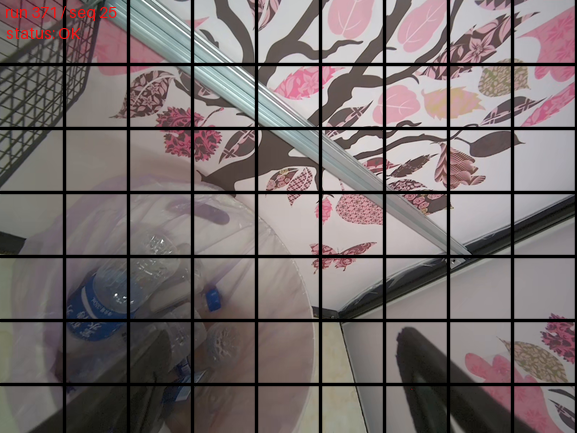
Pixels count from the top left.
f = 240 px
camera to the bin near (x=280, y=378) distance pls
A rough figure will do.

around 0.29 m

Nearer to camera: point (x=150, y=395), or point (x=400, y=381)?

point (x=150, y=395)

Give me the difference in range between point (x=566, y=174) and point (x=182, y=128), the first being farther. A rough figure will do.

around 0.18 m

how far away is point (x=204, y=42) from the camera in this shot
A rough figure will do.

around 0.23 m

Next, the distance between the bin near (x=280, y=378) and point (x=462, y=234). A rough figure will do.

around 0.58 m

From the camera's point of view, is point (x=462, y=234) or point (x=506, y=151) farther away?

point (x=462, y=234)

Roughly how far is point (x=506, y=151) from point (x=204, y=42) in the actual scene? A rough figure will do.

around 0.50 m

